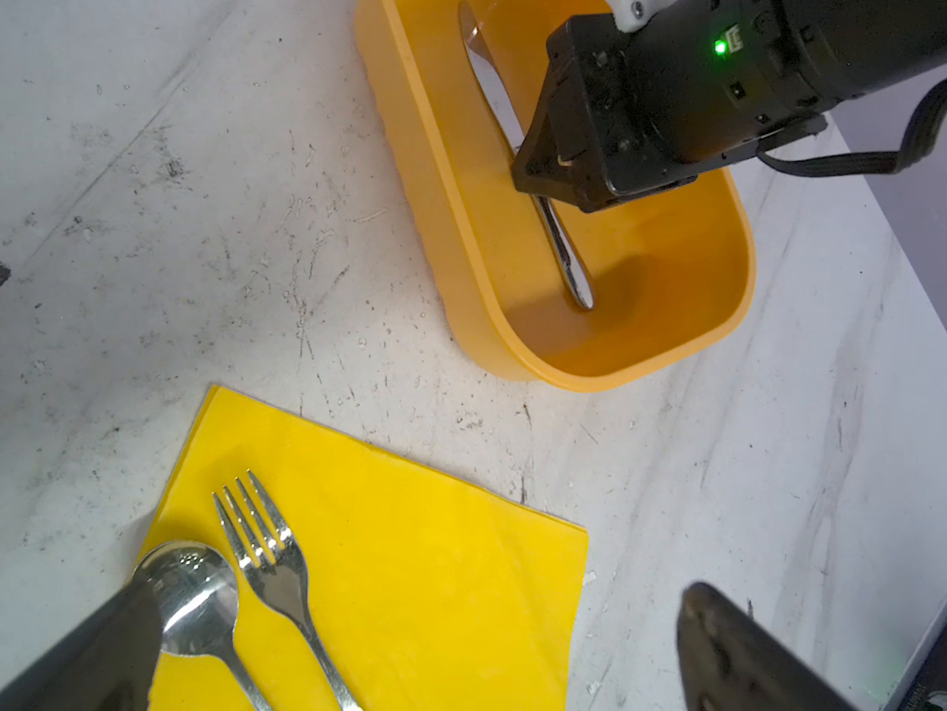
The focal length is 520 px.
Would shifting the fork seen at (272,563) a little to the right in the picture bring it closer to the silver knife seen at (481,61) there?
yes
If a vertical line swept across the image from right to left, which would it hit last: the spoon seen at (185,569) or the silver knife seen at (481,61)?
the spoon
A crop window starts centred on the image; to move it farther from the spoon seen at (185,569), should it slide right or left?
right
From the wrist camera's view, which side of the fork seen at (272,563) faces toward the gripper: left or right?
right
